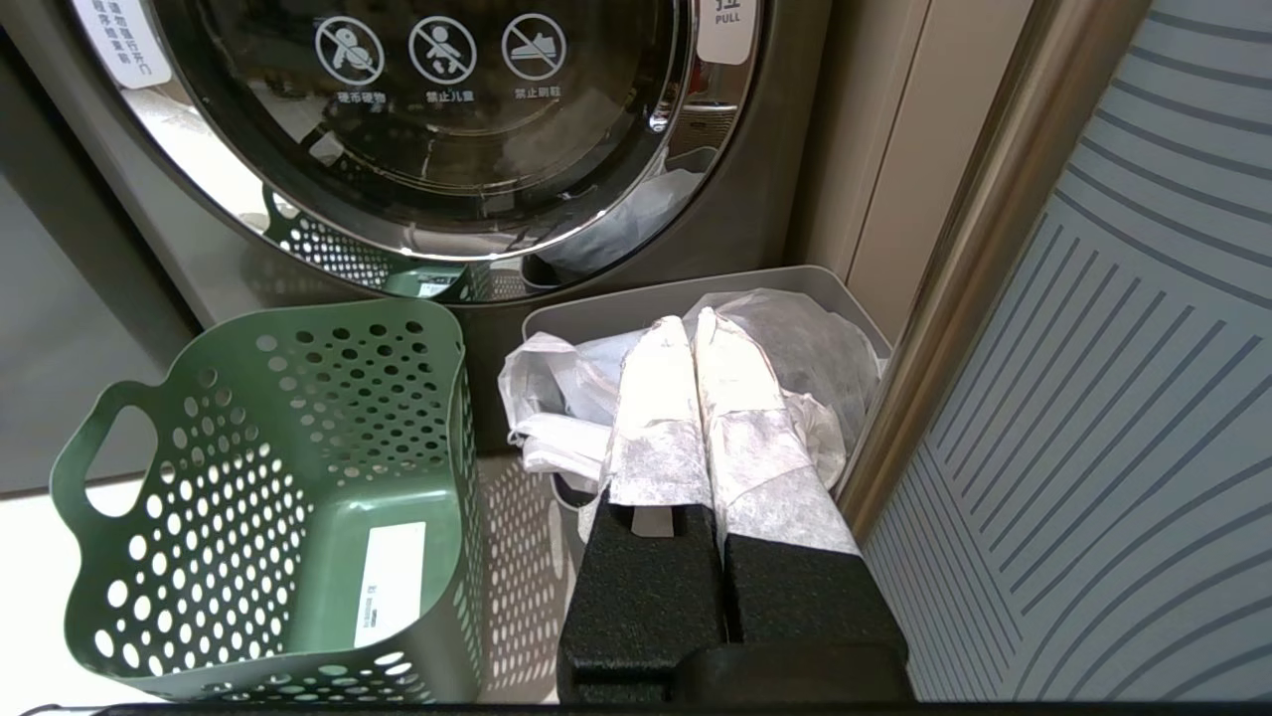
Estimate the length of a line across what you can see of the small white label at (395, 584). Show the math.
Real span ≈ 7.6 cm
Opposite edges: (362, 581), (422, 588)
Apparent span = √((422 − 362)² + (588 − 581)²) = 60 px
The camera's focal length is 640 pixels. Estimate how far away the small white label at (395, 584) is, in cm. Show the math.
Depth = focal length × real span / apparent span = 640 × 7.6 / 60 = 81.1 cm
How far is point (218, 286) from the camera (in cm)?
66.8
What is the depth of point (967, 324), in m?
0.33
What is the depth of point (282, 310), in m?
0.67
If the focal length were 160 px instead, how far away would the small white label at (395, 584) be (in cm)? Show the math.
Depth = focal length × real span / apparent span = 160 × 7.6 / 60 = 20.3 cm
